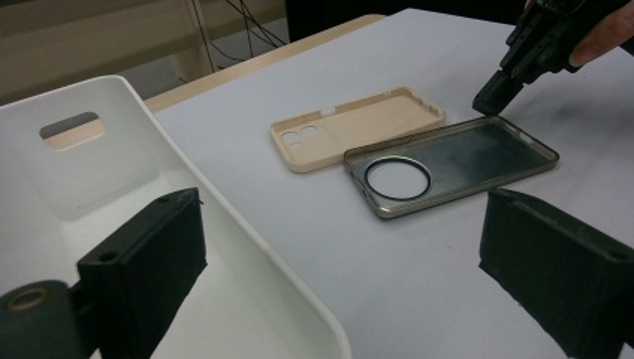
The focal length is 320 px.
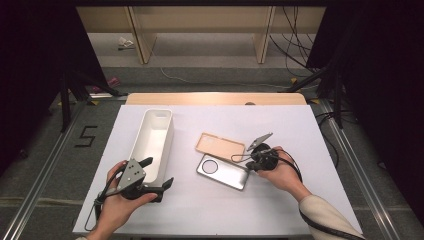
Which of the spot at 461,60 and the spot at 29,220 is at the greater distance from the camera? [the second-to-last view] The spot at 461,60
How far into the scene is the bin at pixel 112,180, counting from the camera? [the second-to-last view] 272 millimeters
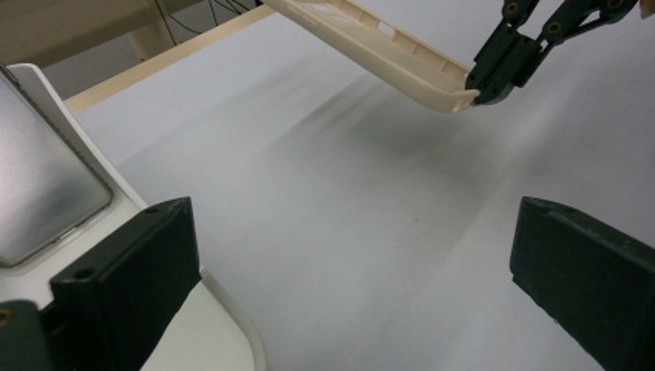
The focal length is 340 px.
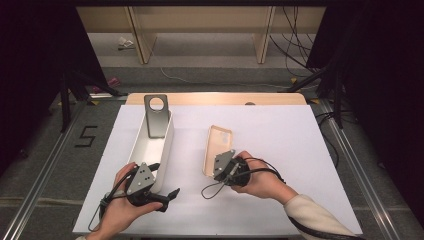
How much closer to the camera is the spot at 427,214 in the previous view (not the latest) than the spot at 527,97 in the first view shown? 137 millimeters
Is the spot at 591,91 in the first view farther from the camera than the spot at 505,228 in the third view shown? Yes
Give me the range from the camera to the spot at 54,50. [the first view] 1276 millimeters
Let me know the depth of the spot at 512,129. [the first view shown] 305 millimeters
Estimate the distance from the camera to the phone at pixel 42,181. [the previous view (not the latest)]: 226 millimeters
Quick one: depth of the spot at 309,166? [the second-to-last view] 256 millimeters
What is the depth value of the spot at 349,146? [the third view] 267 millimeters
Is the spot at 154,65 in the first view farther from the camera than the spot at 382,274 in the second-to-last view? Yes
